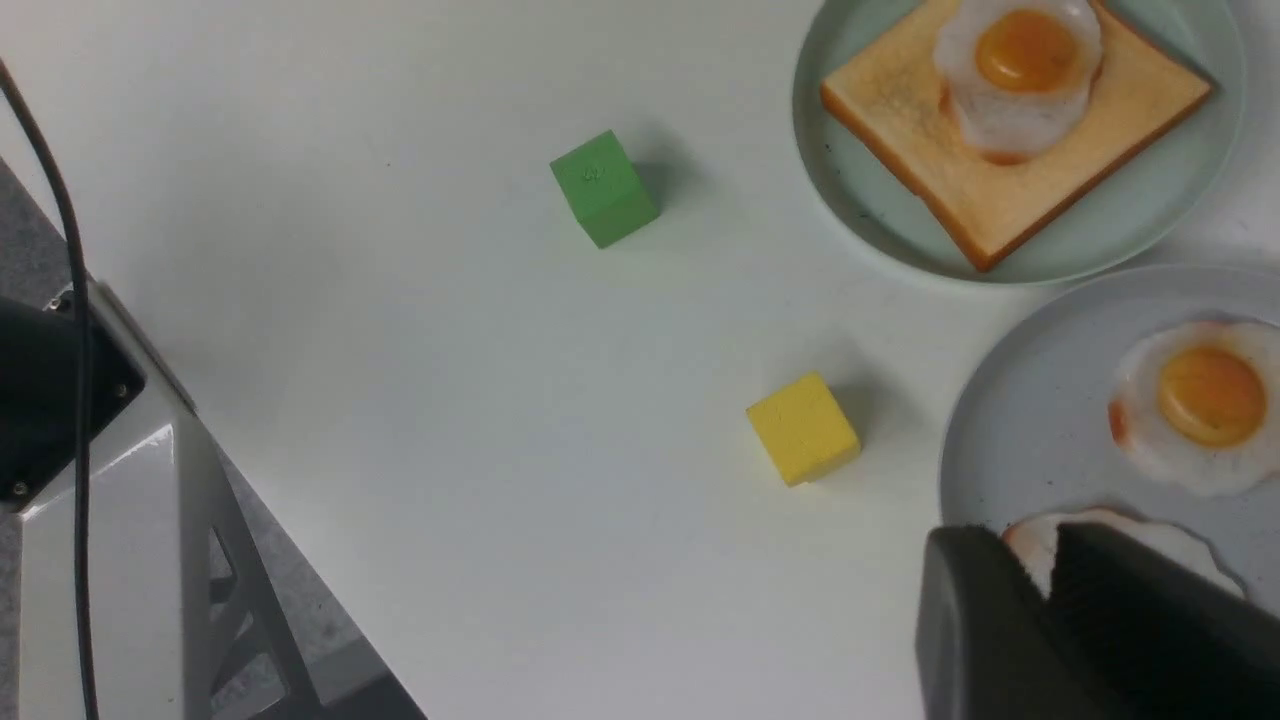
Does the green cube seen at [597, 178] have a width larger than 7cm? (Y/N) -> N
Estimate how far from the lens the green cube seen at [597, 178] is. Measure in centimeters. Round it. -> 43cm
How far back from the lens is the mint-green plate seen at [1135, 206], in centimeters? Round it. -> 39cm
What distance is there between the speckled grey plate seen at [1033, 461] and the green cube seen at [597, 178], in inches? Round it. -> 9in
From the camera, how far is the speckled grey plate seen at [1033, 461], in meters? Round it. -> 0.38m
